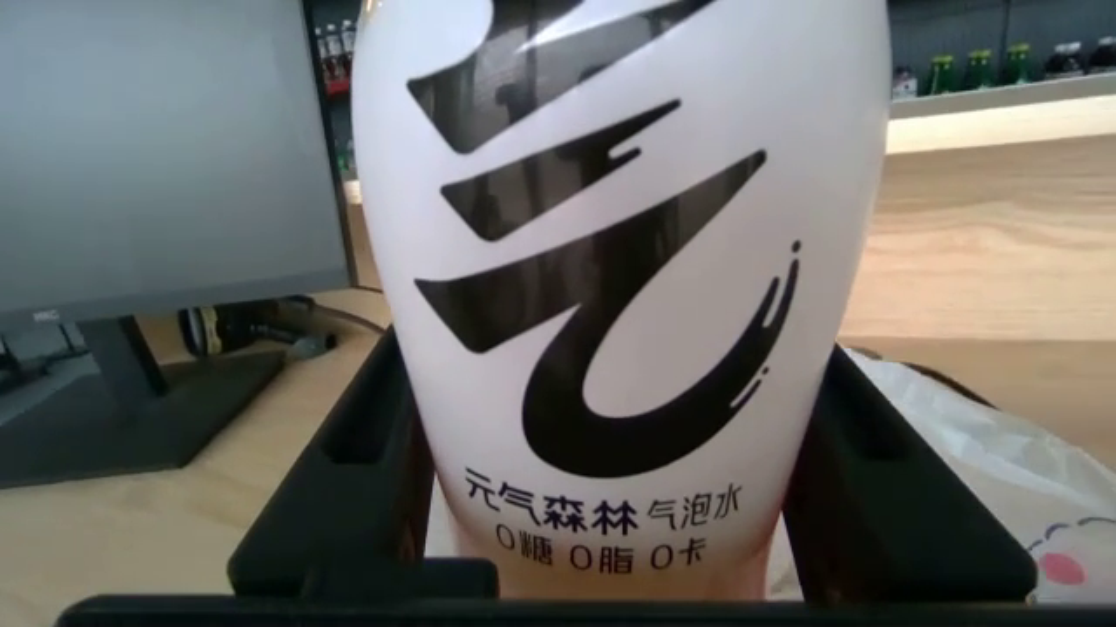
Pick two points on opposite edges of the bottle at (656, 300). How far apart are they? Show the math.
True size: about 5.8 cm
Opposite edges: (389, 300), (846, 300)
Size in the image = 846 - 389 = 457 px
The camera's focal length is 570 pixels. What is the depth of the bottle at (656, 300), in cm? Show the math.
Depth = focal length * true size / size in the image = 570 * 5.8 / 457 = 7.2 cm
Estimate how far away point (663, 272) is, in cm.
6.0
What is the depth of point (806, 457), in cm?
8.9
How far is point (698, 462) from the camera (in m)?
0.074
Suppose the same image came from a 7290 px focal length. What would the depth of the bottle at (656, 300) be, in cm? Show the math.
Depth = focal length * true size / size in the image = 7290 * 5.8 / 457 = 92.5 cm
